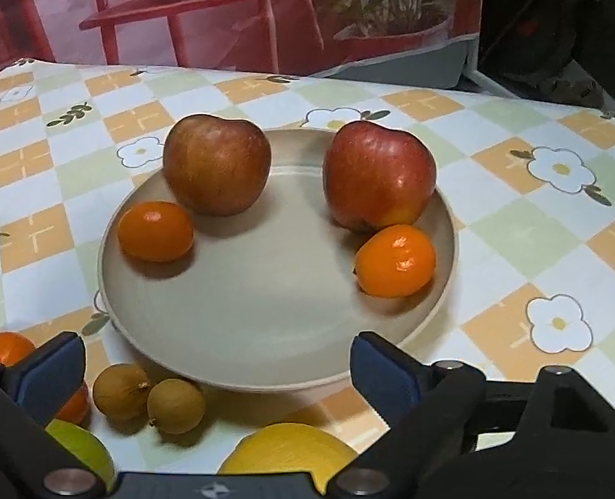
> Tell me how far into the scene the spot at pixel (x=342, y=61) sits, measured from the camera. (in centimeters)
104.7
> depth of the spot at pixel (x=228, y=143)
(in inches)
10.7
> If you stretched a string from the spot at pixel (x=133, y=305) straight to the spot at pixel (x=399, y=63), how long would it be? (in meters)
1.042
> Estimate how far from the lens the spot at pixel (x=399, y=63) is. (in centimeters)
112.7
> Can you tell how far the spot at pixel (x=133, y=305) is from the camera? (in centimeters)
25.4
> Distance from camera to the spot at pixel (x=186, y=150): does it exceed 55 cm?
No.
